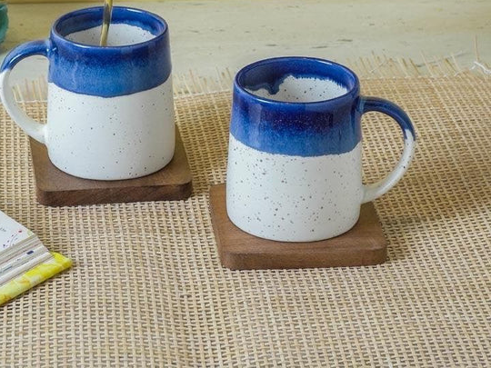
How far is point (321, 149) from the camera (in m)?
1.120
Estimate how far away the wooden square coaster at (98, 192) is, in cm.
119.7
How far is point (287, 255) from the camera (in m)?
1.128
